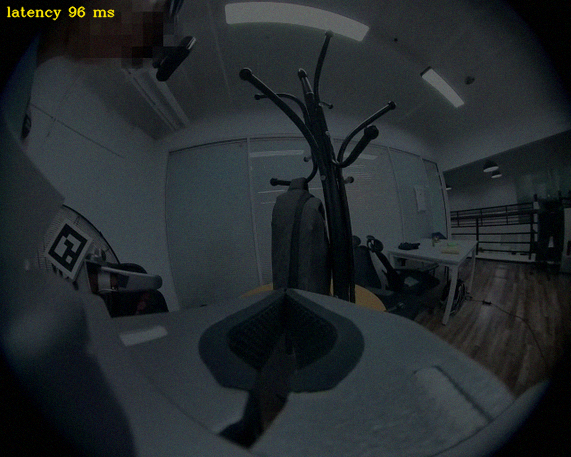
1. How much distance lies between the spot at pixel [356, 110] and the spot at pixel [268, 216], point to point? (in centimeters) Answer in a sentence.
The direct distance between the spot at pixel [356, 110] and the spot at pixel [268, 216] works out to 223cm.
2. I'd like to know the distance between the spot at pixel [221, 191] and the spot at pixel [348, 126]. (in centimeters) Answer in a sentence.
The segment joining the spot at pixel [221, 191] and the spot at pixel [348, 126] has a length of 197cm.
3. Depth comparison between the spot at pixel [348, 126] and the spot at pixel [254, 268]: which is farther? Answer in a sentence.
Depth comparison of the spot at pixel [348, 126] and the spot at pixel [254, 268]: the farther is the spot at pixel [348, 126].
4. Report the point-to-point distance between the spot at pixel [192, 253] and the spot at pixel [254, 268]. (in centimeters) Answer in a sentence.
The actual distance between the spot at pixel [192, 253] and the spot at pixel [254, 268] is close to 73cm.
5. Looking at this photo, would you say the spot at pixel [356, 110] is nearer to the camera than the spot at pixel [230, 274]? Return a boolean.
False
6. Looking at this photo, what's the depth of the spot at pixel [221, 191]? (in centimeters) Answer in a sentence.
By my estimate, the spot at pixel [221, 191] is 138cm from the camera.
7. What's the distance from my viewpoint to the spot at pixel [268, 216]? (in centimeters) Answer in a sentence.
Measured from the camera, the spot at pixel [268, 216] is 143cm away.
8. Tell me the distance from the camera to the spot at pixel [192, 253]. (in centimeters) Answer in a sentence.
In this image, the depth of the spot at pixel [192, 253] is roughly 131cm.
